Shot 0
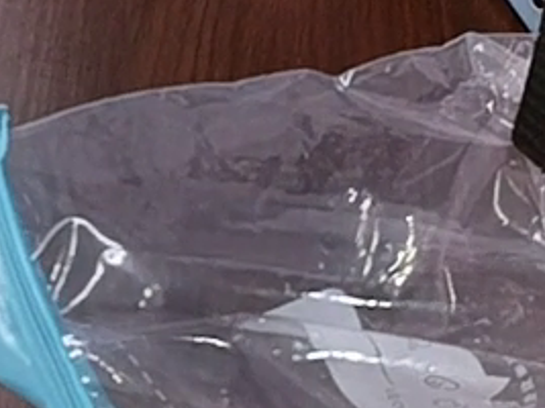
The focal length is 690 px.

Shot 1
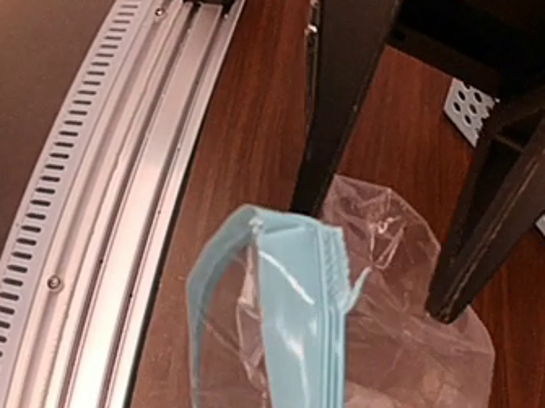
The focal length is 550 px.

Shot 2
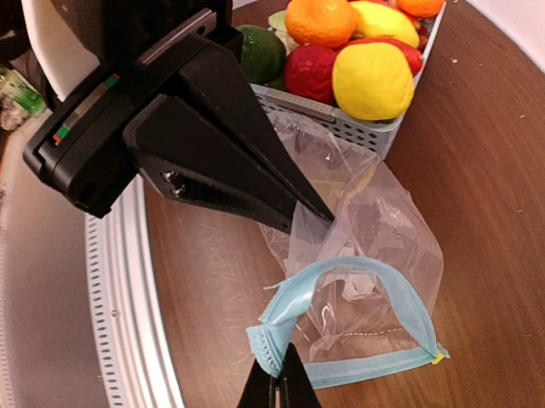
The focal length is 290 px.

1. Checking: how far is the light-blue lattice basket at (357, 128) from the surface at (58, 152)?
approx 27.4 cm
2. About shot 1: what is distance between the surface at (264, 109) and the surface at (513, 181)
About 34.9 cm.
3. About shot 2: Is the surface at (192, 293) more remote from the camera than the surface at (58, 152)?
Yes.
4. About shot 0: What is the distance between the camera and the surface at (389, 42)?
The surface at (389, 42) sits about 35.2 cm away.
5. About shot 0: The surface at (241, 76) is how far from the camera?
Maybe 32.1 cm.
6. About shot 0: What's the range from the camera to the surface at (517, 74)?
It's about 17.9 cm away.
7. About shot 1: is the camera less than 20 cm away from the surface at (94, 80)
No.
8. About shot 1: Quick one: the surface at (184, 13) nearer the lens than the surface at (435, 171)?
No.
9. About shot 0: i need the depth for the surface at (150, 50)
Depth: 31.2 cm.
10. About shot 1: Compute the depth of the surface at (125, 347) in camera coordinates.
Close to 36.4 cm.
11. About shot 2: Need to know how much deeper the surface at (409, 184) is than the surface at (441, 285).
Depth difference is 4.7 cm.
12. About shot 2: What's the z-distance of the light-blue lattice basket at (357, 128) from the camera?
Depth: 28.9 cm.
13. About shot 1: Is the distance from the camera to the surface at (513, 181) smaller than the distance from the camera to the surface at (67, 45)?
Yes.
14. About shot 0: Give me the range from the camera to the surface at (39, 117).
28.8 cm from the camera.
